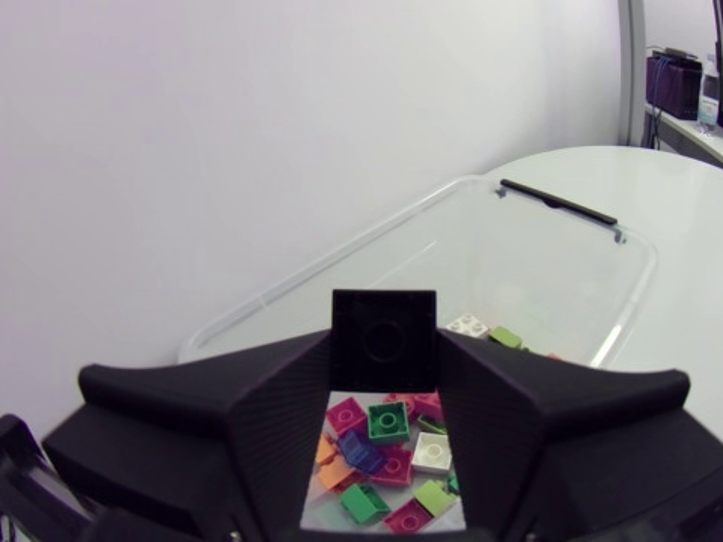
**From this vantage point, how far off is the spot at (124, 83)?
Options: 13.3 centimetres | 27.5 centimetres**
27.5 centimetres

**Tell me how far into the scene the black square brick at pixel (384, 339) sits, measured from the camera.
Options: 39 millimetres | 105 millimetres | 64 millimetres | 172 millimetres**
105 millimetres

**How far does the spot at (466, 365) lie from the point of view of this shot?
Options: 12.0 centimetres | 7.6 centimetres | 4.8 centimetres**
7.6 centimetres

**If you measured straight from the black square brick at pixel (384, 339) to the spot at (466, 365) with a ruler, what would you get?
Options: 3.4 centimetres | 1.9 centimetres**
3.4 centimetres

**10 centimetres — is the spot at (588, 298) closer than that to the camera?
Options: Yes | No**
No

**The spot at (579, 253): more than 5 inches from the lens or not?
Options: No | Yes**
Yes

